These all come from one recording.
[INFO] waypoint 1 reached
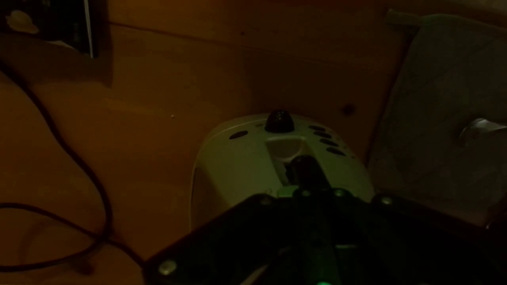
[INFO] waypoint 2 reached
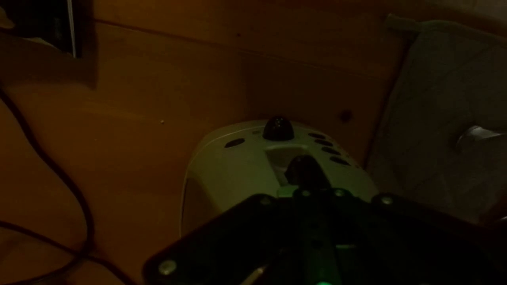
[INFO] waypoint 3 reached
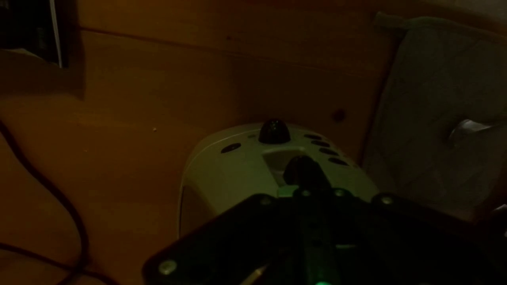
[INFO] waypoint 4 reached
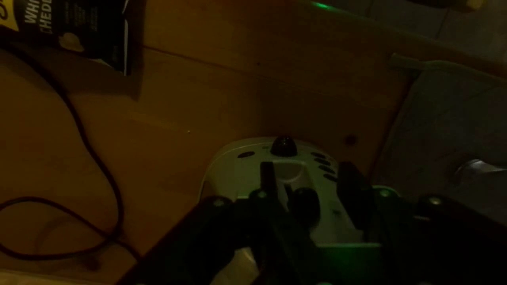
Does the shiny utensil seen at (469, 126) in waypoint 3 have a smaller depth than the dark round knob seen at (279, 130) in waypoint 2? no
